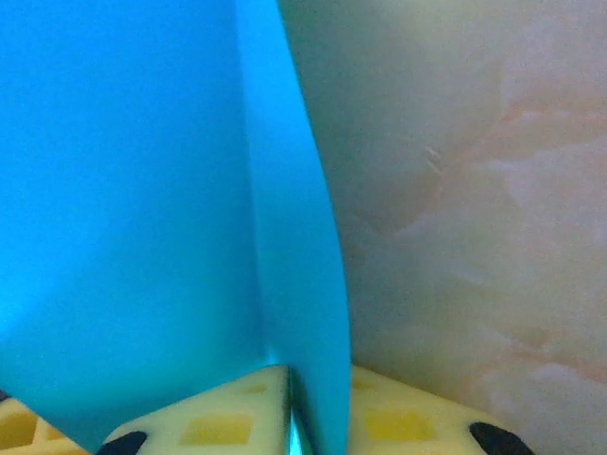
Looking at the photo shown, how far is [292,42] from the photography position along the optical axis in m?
0.072

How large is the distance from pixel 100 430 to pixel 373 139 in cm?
8.4

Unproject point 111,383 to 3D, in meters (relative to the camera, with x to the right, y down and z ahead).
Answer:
(-0.040, 0.033, 0.088)

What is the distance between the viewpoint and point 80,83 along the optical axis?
0.066 meters

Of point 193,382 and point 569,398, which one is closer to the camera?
point 569,398

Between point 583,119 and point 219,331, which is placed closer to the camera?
point 583,119

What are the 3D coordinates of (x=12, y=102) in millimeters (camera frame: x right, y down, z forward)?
(-46, -20, 65)

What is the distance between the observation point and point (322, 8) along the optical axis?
0.067 m

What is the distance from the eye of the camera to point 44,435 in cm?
9.6

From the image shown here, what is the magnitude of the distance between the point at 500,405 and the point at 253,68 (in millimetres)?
70

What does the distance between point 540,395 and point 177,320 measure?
6.8cm

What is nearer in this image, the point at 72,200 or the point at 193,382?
the point at 72,200

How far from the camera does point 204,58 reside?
70 millimetres

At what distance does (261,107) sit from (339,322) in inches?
1.45

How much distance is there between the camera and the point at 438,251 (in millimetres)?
69

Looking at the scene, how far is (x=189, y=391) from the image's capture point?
0.094 meters

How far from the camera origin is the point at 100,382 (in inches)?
3.41

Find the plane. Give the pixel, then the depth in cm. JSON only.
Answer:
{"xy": [101, 174], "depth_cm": 7.3}
